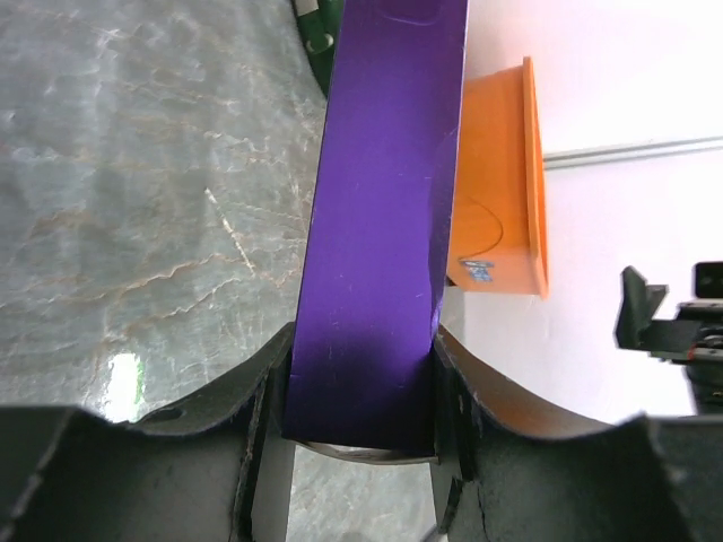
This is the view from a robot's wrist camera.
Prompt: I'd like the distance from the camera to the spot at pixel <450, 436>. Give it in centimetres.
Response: 8.9 centimetres.

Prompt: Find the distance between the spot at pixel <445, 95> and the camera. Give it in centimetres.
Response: Around 13.0 centimetres.

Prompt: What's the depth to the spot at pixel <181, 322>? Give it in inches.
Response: The camera is 9.5 inches from the spot at pixel <181, 322>.

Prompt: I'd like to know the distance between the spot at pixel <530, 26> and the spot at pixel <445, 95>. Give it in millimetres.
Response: I'd say 598 millimetres.

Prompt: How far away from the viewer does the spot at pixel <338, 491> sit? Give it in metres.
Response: It's about 0.397 metres away.

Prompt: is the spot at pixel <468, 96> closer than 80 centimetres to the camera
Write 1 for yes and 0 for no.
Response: 1

